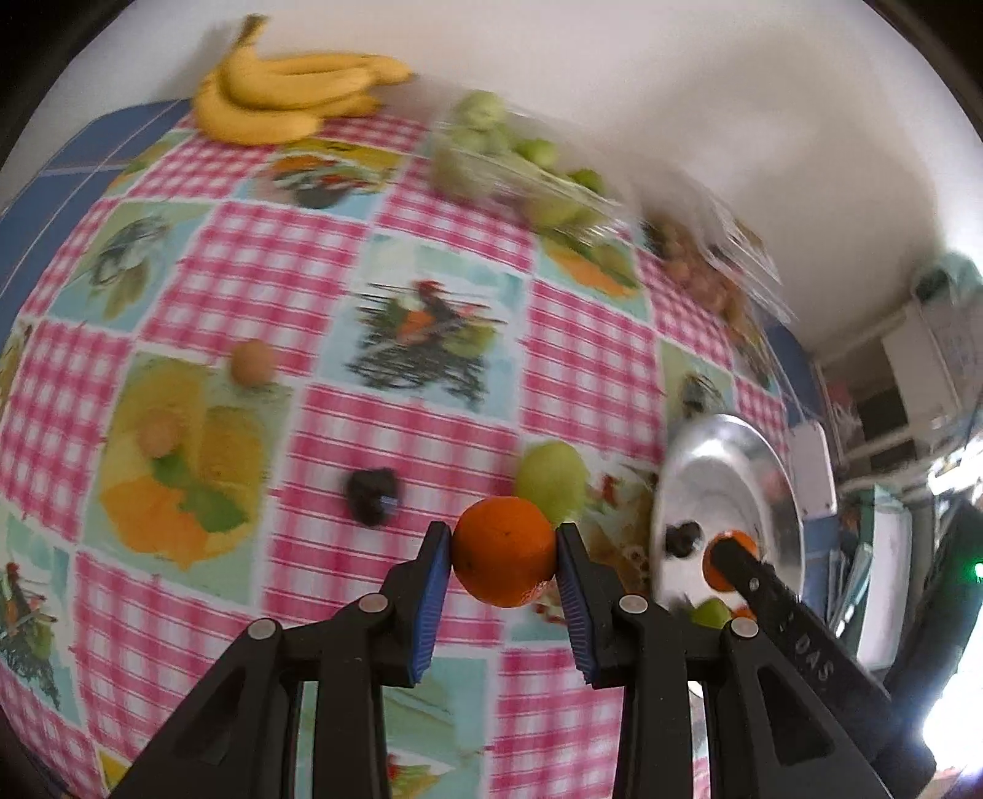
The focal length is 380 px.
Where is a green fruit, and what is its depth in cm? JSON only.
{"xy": [551, 478], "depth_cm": 18.3}
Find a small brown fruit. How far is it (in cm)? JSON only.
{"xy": [254, 359], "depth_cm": 15.5}
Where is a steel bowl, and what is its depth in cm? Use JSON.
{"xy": [722, 478], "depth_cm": 28.8}
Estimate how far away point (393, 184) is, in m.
0.249
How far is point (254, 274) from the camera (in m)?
0.185
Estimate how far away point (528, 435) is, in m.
0.225
